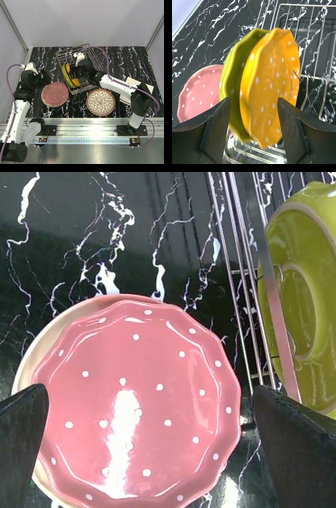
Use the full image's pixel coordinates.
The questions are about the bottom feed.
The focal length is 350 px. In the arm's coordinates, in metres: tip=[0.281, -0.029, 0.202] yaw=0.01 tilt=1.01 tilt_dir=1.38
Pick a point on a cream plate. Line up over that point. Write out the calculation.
Cream plate: pixel (23, 378)
Where the gripper would land: (95, 391)
Gap right in the picture ~ -0.061 m
Gap up in the picture ~ 0.011 m
Picture right, in the arm's axes = (cos(yaw), sin(yaw)) = (cos(0.01), sin(0.01)) = (1.000, 0.010)
Picture up, in the arm's axes = (-sin(yaw), cos(yaw)) = (-0.010, 1.000)
Move = gap right * picture right + gap up * picture up = -0.061 * (1.000, 0.010) + 0.011 * (-0.010, 1.000) = (-0.061, 0.010) m
New position = tip + move = (0.281, -0.029) + (-0.061, 0.010) = (0.220, -0.019) m
Distance to move = sqrt((-0.061)**2 + 0.010**2) = 0.062 m
Already lined up (within 0.02 m)? 0.062 >= 0.02, so no
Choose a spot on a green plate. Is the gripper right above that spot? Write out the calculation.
Green plate: pixel (320, 310)
Where the gripper would land: (95, 391)
Gap right in the picture ~ 0.139 m
Gap up in the picture ~ 0.060 m
Picture right, in the arm's axes = (cos(yaw), sin(yaw)) = (cos(0.01), sin(0.01)) = (1.000, 0.010)
Picture up, in the arm's axes = (-sin(yaw), cos(yaw)) = (-0.010, 1.000)
Move = gap right * picture right + gap up * picture up = 0.139 * (1.000, 0.010) + 0.060 * (-0.010, 1.000) = (0.138, 0.061) m
New position = tip + move = (0.281, -0.029) + (0.138, 0.061) = (0.419, 0.032) m
Distance to move = sqrt(0.138**2 + 0.061**2) = 0.151 m
Lined up (within 0.02 m)? 0.151 >= 0.02, so no
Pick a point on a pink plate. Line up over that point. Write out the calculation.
Pink plate: pixel (134, 410)
Where the gripper would land: (95, 391)
Gap right in the picture ~ 0.037 m
Gap up in the picture ~ -0.016 m
Picture right, in the arm's axes = (cos(yaw), sin(yaw)) = (cos(0.01), sin(0.01)) = (1.000, 0.010)
Picture up, in the arm's axes = (-sin(yaw), cos(yaw)) = (-0.010, 1.000)
Move = gap right * picture right + gap up * picture up = 0.037 * (1.000, 0.010) + (-0.016) * (-0.010, 1.000) = (0.037, -0.016) m
New position = tip + move = (0.281, -0.029) + (0.037, -0.016) = (0.318, -0.045) m
Distance to move = sqrt(0.037**2 + (-0.016)**2) = 0.040 m
Already lined up (within 0.02 m)? 0.040 >= 0.02, so no
